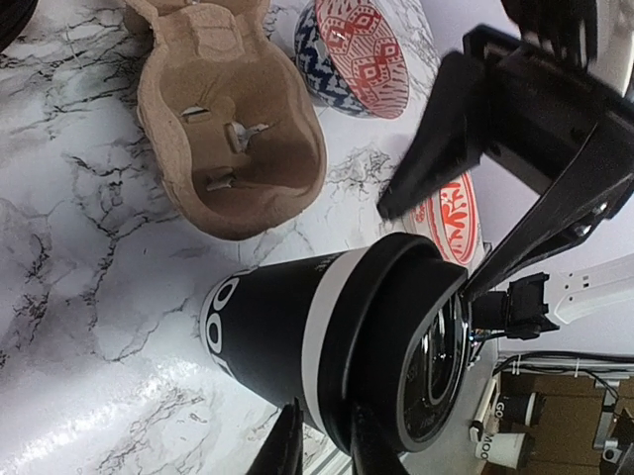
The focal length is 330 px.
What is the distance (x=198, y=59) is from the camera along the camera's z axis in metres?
0.137

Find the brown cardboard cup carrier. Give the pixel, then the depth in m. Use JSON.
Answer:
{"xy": [229, 130], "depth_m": 0.189}

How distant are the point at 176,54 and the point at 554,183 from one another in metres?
0.167

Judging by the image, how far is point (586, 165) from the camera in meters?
0.087

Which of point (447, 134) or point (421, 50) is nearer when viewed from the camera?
point (447, 134)

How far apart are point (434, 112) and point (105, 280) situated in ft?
0.543

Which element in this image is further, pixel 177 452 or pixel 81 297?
pixel 177 452

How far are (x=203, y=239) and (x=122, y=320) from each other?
6.3cm

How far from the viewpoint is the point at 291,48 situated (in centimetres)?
23.8

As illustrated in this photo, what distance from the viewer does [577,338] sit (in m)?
0.571

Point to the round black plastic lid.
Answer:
(416,346)

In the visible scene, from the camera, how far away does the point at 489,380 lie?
24.43 inches

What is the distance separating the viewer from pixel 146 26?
5.74 inches

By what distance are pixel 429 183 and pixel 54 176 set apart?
174mm

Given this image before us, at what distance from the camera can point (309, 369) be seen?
9.8 centimetres

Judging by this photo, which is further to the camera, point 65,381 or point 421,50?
point 421,50

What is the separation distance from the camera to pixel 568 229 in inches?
4.77

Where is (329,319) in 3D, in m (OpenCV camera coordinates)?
(0.002, 0.022, 0.099)

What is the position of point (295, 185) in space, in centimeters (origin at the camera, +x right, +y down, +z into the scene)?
(-1.5, -3.3, 18.3)
